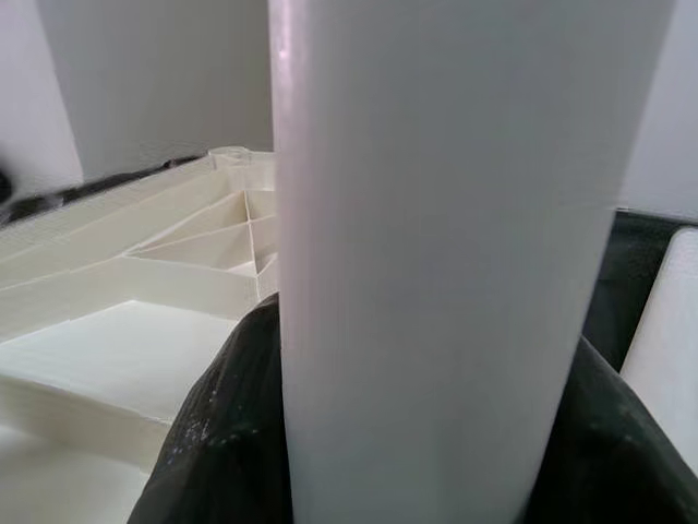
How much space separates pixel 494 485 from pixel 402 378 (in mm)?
20

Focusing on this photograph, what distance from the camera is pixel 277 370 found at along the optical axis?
0.062 m

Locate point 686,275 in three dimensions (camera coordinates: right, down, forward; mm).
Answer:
(190, 11, 247)

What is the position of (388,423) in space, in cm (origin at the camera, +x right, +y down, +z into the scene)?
(0.5, 2.0, 5.4)

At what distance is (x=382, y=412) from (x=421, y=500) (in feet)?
0.045

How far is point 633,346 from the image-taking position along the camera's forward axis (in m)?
0.191

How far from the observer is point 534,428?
0.184ft

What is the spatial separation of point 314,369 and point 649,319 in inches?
8.38

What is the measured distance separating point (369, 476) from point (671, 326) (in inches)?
8.02

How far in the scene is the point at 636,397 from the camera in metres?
0.060

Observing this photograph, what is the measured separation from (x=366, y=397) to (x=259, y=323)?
0.023m

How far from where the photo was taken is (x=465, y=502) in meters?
0.056

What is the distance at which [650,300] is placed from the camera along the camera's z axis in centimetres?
22.5

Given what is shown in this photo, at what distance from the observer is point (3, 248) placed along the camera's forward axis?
290mm

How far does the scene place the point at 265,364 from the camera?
2.46 inches

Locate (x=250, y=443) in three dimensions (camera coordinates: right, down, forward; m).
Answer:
(-0.012, 0.023, 0.055)

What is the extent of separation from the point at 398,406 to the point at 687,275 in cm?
26.8

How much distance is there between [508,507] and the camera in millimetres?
58
